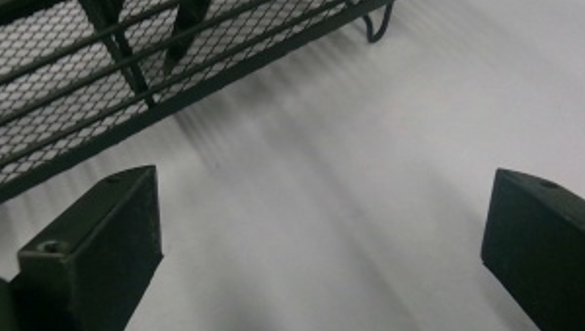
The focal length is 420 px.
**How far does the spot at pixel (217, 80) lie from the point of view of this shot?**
13.4 cm

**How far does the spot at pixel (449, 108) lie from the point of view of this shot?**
16.1 cm

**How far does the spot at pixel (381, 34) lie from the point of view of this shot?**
17.9 cm

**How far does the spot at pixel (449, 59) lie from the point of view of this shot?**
17.4 cm

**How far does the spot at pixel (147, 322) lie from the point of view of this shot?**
12.4 cm

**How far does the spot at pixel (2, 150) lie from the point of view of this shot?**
15.9 cm

